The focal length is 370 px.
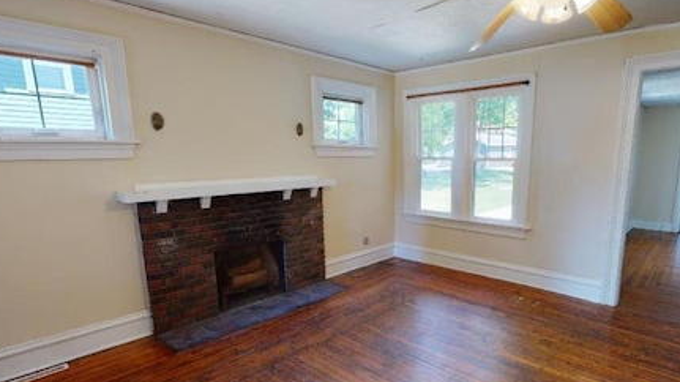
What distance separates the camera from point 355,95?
15.0ft

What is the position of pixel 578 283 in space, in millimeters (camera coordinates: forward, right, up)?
(3332, 2410, -927)

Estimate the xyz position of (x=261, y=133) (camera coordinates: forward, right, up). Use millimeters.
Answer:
(3810, -686, 524)

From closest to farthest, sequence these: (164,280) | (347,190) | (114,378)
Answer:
(114,378) → (164,280) → (347,190)

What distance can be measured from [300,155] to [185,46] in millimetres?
1340

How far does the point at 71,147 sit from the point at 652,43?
14.6ft

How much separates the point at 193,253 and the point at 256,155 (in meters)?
1.05

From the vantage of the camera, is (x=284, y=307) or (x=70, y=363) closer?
(x=70, y=363)

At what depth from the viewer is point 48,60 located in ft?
9.50

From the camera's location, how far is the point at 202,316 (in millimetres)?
3404

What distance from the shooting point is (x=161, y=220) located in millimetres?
3193

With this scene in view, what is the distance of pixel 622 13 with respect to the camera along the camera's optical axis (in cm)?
174

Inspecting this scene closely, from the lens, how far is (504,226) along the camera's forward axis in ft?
12.9

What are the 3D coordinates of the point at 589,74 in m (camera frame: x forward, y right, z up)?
(3.19, 2.32, 1.07)

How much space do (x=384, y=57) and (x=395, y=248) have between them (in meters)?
2.48

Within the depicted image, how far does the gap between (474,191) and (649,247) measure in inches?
138

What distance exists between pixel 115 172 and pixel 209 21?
4.54 ft

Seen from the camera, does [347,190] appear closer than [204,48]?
No

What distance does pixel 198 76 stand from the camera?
11.2 ft

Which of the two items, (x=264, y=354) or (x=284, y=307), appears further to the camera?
(x=284, y=307)

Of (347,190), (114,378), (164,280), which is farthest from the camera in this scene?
(347,190)

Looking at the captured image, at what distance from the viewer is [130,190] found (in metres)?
3.11

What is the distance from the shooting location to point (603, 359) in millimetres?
2286
